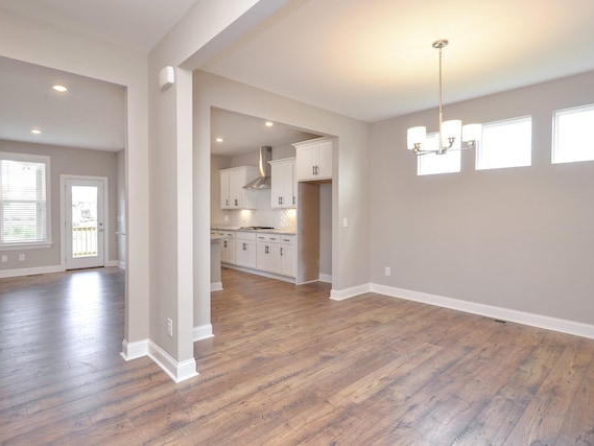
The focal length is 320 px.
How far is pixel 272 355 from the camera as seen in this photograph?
9.54ft

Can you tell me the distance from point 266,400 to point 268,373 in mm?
377

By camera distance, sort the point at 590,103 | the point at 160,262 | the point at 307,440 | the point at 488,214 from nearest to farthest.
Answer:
the point at 307,440, the point at 160,262, the point at 590,103, the point at 488,214

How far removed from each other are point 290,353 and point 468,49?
10.4 ft

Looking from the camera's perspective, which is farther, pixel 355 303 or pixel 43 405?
pixel 355 303

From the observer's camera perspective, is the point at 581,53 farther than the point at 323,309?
No

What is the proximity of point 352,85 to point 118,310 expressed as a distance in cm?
405

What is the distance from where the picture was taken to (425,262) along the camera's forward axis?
4.68 m

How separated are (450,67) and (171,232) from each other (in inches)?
122

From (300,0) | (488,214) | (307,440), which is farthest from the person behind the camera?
(488,214)

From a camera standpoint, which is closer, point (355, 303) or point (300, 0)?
point (300, 0)

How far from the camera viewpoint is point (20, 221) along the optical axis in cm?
644

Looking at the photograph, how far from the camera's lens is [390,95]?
13.2 ft

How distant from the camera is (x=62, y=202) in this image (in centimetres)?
688

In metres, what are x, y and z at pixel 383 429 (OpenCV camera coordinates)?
(0.52, 1.25, 1.96)

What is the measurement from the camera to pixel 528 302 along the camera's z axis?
12.5 ft

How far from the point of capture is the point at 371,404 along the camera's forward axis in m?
2.20

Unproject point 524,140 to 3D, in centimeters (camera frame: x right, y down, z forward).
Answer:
(268, -97, 386)

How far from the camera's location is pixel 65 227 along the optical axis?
274 inches

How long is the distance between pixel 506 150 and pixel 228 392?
4069 mm

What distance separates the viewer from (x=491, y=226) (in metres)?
4.07

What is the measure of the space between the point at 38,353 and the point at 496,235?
5.04 m

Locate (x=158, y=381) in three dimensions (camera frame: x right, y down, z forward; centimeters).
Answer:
(-106, 121, 242)
